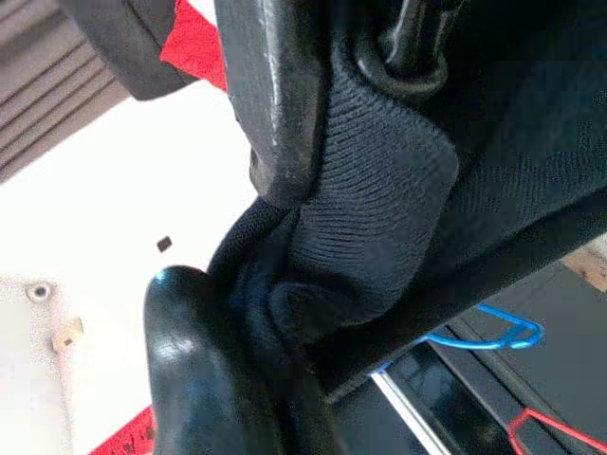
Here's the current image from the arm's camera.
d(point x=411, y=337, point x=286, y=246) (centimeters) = 3.9
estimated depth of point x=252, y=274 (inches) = 3.2
